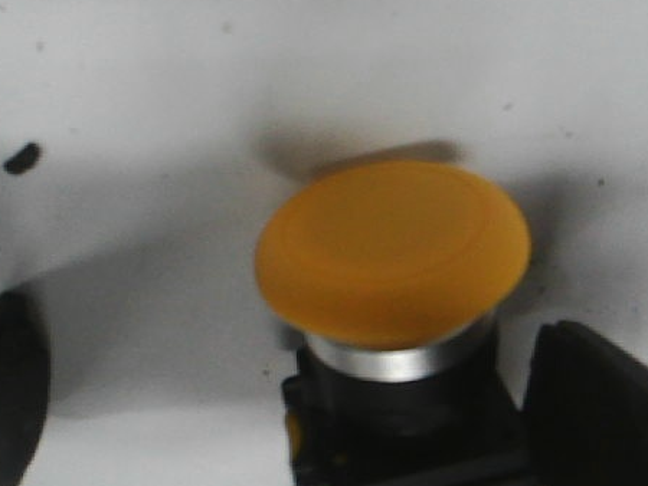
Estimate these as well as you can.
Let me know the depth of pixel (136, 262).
About 11.0 cm.
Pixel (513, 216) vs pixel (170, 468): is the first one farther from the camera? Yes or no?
No.
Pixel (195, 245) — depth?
About 11.0 cm.
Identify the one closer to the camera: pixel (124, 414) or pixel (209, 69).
Pixel (209, 69).
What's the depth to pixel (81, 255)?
About 10.7 cm.
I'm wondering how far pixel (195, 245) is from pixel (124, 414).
About 3.5 cm.
